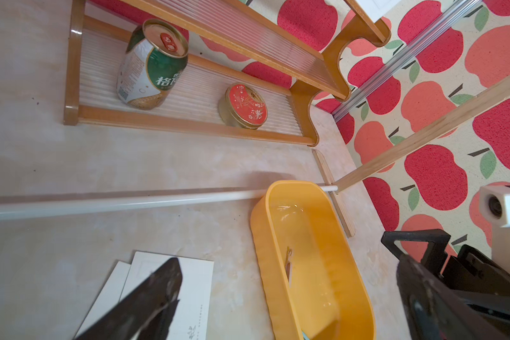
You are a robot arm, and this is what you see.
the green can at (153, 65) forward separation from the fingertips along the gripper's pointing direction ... 8.2 in
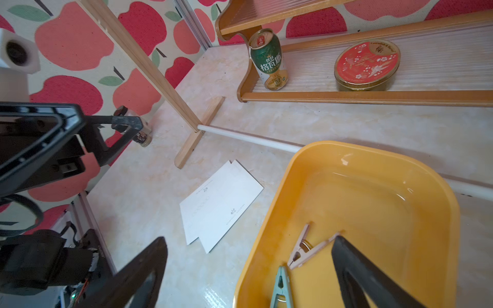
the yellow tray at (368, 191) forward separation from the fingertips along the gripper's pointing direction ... 5.1 in
